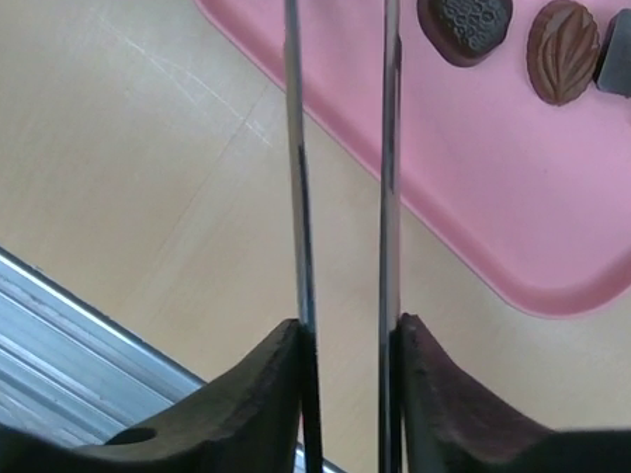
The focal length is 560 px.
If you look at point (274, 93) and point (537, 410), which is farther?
point (537, 410)

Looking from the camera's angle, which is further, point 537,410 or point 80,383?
point 80,383

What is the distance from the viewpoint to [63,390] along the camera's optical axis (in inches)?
11.35

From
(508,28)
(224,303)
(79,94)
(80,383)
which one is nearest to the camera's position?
(508,28)

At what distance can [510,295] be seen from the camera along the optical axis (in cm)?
22.4

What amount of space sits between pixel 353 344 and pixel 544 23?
15.2 centimetres

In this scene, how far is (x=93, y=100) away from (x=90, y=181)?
0.034 meters

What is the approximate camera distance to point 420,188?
0.221 m

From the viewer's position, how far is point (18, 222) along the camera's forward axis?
0.258m

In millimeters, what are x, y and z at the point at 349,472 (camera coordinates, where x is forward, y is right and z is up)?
(277, 17, -120)

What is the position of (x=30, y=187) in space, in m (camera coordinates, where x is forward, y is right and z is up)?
(0.251, -0.122, 0.021)

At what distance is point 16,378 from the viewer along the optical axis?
0.290 m

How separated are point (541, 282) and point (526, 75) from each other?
8.5 centimetres

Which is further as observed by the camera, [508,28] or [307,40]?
[307,40]

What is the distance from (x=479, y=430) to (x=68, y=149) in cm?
22.0

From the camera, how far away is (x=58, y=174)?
24.7 centimetres

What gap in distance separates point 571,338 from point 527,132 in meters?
0.094

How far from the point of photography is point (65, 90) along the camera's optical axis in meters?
0.234

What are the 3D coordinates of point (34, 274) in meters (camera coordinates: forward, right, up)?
(0.268, -0.129, -0.018)

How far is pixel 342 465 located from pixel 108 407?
0.398 feet

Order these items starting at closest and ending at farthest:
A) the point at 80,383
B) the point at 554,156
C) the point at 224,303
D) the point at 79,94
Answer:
the point at 554,156 < the point at 79,94 < the point at 224,303 < the point at 80,383

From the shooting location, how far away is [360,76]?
21.1 cm

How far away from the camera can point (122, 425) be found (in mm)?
290
